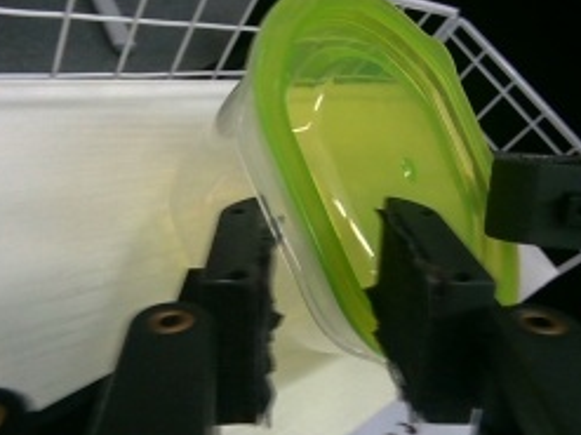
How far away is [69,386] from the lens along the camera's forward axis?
0.12m

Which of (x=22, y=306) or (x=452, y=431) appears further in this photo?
(x=452, y=431)

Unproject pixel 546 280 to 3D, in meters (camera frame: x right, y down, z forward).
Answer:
(0.140, 0.035, 0.282)

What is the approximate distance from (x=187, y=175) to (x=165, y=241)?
3.2 centimetres

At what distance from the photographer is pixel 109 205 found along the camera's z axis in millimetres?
162

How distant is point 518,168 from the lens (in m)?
0.15

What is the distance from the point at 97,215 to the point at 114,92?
0.06 m

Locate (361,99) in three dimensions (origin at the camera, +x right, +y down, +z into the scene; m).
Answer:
(0.024, -0.040, 0.177)

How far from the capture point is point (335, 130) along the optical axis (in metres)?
0.17

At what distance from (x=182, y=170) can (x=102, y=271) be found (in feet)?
0.18

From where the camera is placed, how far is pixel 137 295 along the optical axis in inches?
5.82

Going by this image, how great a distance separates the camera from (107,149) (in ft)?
0.57

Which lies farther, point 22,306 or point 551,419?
point 22,306

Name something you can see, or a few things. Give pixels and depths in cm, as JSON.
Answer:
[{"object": "tub", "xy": [368, 121], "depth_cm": 17.7}]

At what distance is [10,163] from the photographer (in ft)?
0.50

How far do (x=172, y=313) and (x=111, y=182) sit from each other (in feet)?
0.36

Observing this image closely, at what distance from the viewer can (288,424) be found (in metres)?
0.15

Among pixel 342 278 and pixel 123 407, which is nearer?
pixel 123 407
